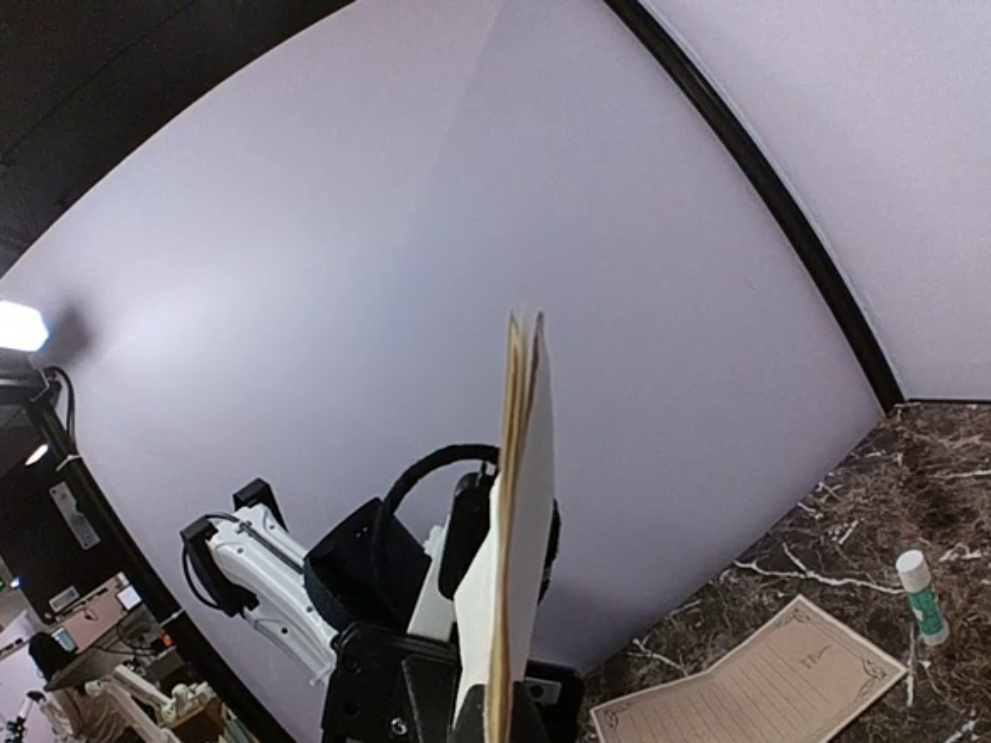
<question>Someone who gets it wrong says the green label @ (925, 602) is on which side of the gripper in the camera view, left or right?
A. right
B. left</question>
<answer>B.</answer>
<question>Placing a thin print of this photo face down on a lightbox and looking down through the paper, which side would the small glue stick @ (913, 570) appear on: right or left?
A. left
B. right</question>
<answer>A.</answer>
